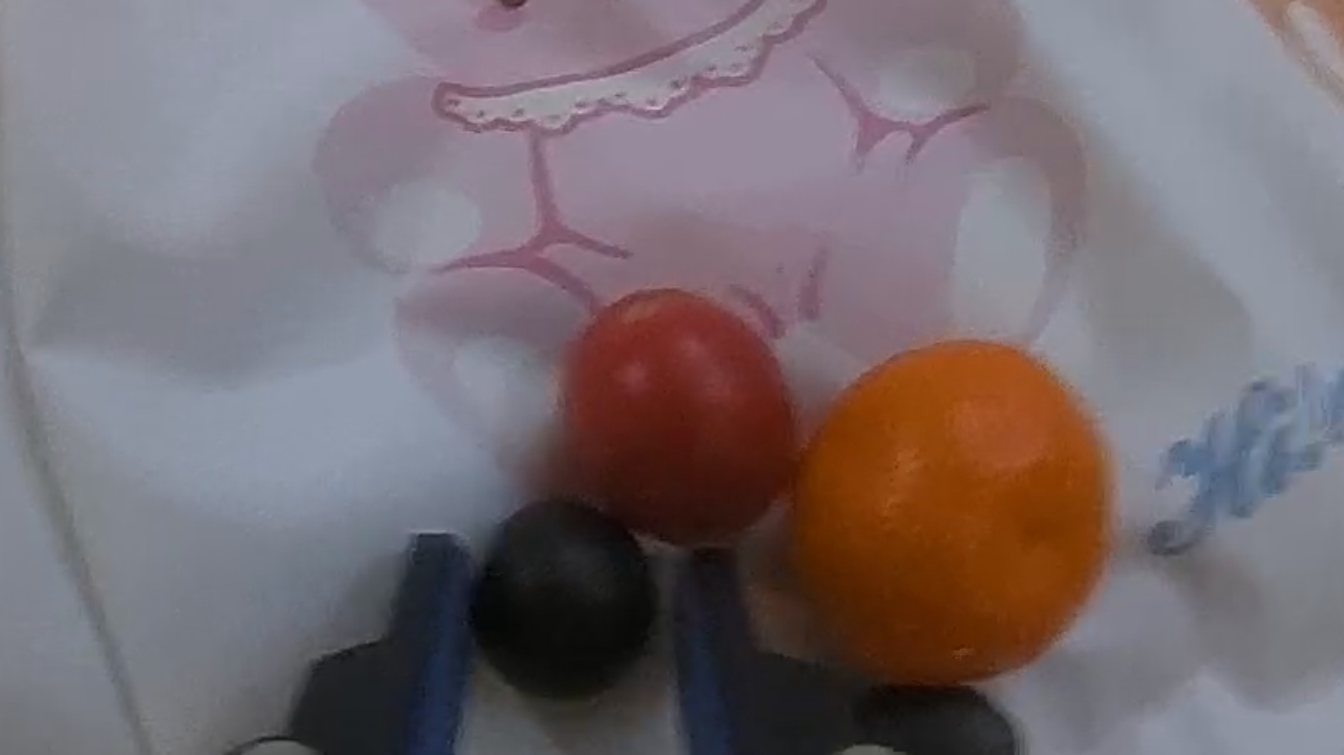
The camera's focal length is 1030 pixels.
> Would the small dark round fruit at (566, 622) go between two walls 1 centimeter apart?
Nope
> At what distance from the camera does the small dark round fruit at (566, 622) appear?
11.9 centimeters
